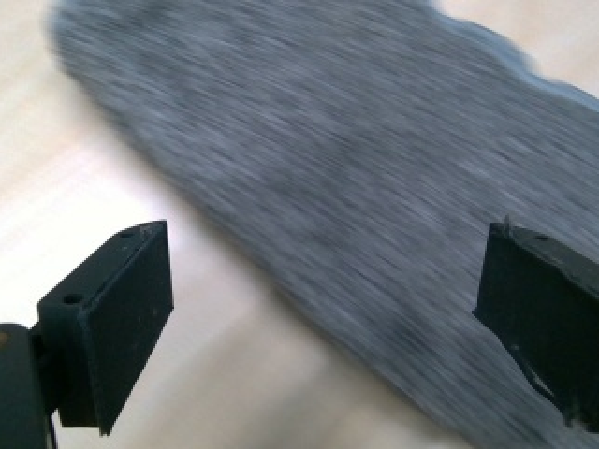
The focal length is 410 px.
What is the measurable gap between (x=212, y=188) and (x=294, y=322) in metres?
0.055

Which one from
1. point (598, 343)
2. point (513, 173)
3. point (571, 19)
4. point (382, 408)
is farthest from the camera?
point (571, 19)

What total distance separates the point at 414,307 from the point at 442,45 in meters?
0.117

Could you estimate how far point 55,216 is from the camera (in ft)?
0.466

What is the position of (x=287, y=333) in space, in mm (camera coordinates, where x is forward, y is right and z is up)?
(133, -4, -36)

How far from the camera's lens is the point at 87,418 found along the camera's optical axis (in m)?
0.066

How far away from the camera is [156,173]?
15.1 centimetres

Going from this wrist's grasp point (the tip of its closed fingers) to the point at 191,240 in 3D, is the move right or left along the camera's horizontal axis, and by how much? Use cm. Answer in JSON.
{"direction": "left", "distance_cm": 4.5}

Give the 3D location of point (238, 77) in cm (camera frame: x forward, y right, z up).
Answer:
(16.5, -2.5, 6.0)

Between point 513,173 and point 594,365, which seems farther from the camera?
point 513,173

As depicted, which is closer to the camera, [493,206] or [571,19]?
[493,206]

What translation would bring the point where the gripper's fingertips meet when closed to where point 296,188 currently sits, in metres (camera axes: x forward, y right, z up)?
(0.032, -0.008, 0.021)

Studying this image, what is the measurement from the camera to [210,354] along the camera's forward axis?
129 mm

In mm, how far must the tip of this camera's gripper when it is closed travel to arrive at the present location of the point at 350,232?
28

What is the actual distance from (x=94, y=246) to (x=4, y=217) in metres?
0.035

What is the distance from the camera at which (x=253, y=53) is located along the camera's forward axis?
0.170 m

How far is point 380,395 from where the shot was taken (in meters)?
0.127

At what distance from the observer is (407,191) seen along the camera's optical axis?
0.147 metres

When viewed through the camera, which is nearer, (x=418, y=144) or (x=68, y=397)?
(x=68, y=397)

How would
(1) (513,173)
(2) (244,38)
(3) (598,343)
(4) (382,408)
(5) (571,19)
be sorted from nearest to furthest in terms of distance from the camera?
(3) (598,343), (4) (382,408), (1) (513,173), (2) (244,38), (5) (571,19)

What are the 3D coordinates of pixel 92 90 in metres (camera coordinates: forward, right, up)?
(0.161, -0.083, 0.054)

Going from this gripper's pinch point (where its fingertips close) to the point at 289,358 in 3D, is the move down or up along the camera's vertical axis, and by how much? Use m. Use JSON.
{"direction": "down", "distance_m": 0.035}

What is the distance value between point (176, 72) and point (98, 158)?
0.154 ft

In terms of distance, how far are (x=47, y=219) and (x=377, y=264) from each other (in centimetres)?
11.6

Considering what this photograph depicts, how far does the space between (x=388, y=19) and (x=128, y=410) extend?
184 mm

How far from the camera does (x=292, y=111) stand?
159mm

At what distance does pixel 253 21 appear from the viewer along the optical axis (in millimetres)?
177
